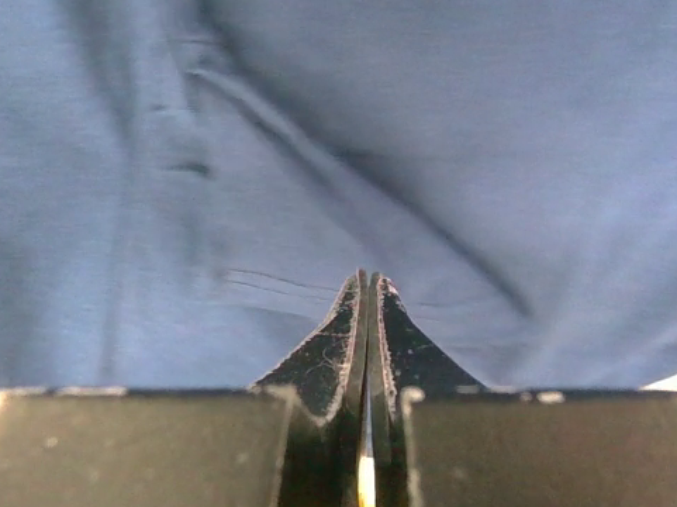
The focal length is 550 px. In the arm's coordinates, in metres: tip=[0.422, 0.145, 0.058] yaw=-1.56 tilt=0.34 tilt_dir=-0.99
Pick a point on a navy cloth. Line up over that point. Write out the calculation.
Navy cloth: at (527, 95)
Spot straight below the gripper: (330, 193)
Gap right in the picture ≈ 0.066 m
Gap up in the picture ≈ 0.028 m
Picture right, in the arm's axes = (cos(yaw), sin(yaw)) = (cos(-1.56), sin(-1.56)) = (0.011, -1.000)
Picture up, in the arm's axes = (-sin(yaw), cos(yaw)) = (1.000, 0.011)
Move = gap right × picture right + gap up × picture up = 0.066 × (0.011, -1.000) + 0.028 × (1.000, 0.011) = (0.029, -0.066) m
Goal = tip + move = (0.422, 0.145) + (0.029, -0.066) = (0.451, 0.079) m
Length of the move = √(0.029² + (-0.066)²) = 0.072 m
Lined up before moving (within 0.02 m)? 0.072 ≥ 0.02, so no
